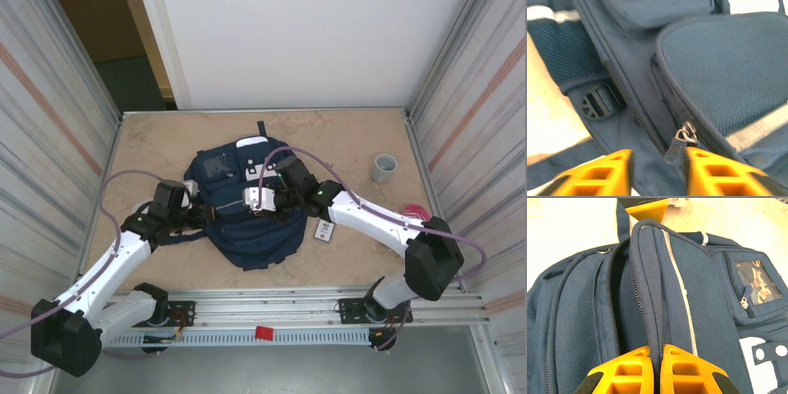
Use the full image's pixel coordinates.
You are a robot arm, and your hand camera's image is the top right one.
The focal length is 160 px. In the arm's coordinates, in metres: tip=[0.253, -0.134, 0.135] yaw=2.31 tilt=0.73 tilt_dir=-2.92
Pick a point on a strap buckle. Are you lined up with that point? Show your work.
Strap buckle: at (598, 104)
Where the gripper would land if lowered vertically: (621, 139)
Offset right in the picture ≈ -0.028 m
Offset up in the picture ≈ 0.039 m
Picture right, in the arm's axes = (cos(yaw), sin(yaw)) = (cos(2.31), sin(2.31)) = (-0.674, 0.739)
Picture up, in the arm's axes = (-sin(yaw), cos(yaw)) = (-0.739, -0.674)
Move = offset right × picture right + offset up × picture up = -0.028 × (-0.674, 0.739) + 0.039 × (-0.739, -0.674) = (-0.010, -0.047) m
Goal = tip + move = (0.253, -0.134) + (-0.010, -0.047) = (0.243, -0.181) m
Length of the move = √((-0.010)² + (-0.047)²) = 0.048 m
Lined up (within 0.02 m)? 0.048 ≥ 0.02, so no
